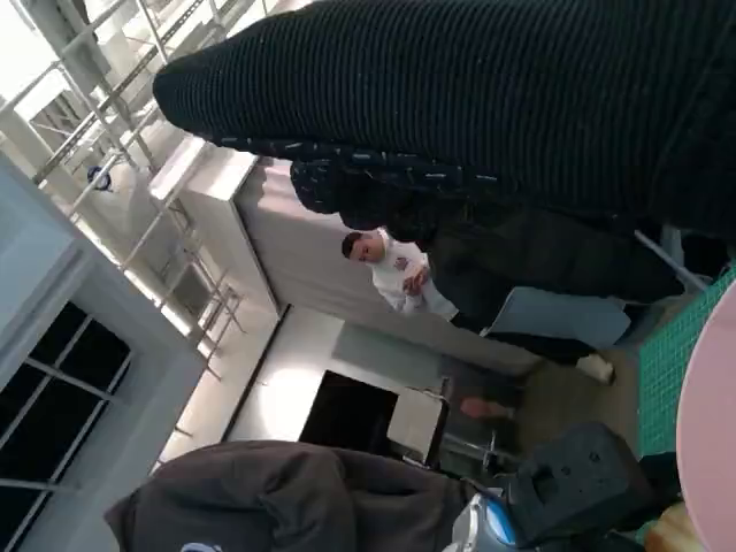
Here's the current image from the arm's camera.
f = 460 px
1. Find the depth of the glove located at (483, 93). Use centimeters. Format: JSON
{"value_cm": 6.0}
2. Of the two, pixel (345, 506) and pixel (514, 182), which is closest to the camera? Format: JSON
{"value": "pixel (514, 182)"}
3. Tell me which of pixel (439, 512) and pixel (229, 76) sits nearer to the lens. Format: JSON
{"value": "pixel (229, 76)"}
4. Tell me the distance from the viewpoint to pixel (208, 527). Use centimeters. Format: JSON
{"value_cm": 73.4}
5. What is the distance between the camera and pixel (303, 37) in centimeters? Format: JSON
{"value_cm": 7.0}
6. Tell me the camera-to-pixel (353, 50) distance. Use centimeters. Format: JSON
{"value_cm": 6.6}
